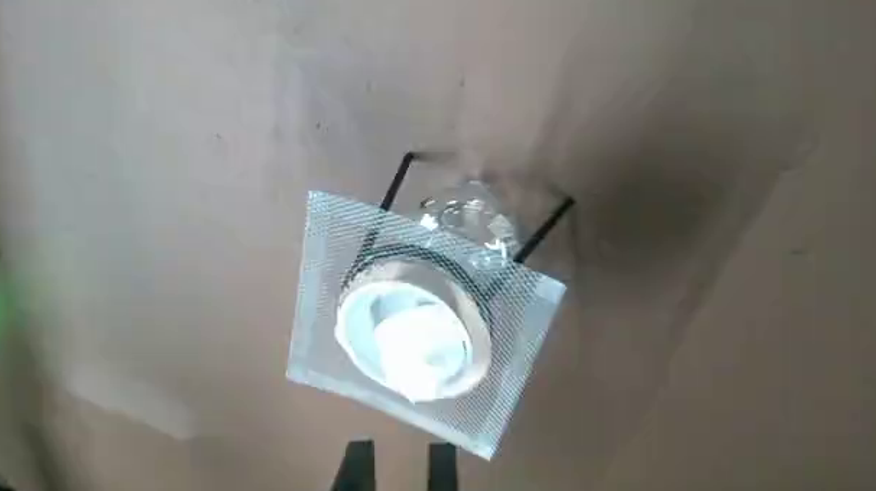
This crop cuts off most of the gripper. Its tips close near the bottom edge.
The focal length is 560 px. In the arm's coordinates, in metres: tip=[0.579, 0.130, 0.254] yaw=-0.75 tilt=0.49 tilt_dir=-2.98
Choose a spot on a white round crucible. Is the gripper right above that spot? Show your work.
White round crucible: at (412, 332)
Spot straight below the gripper: (498, 271)
Gap right in the picture ≈ -0.040 m
Gap up in the picture ≈ -0.039 m
Picture right, in the arm's axes = (cos(yaw), sin(yaw)) = (cos(-0.75), sin(-0.75)) = (0.732, -0.682)
Picture up, in the arm's axes = (-sin(yaw), cos(yaw)) = (0.682, 0.732)
Move = gap right × picture right + gap up × picture up = -0.040 × (0.732, -0.682) + (-0.039) × (0.682, 0.732) = (-0.056, -0.001) m
Goal = tip + move = (0.579, 0.130) + (-0.056, -0.001) = (0.523, 0.129) m
Length of the move = √((-0.056)² + (-0.001)²) = 0.056 m
Lined up (within 0.02 m)? 0.056 ≥ 0.02, so no
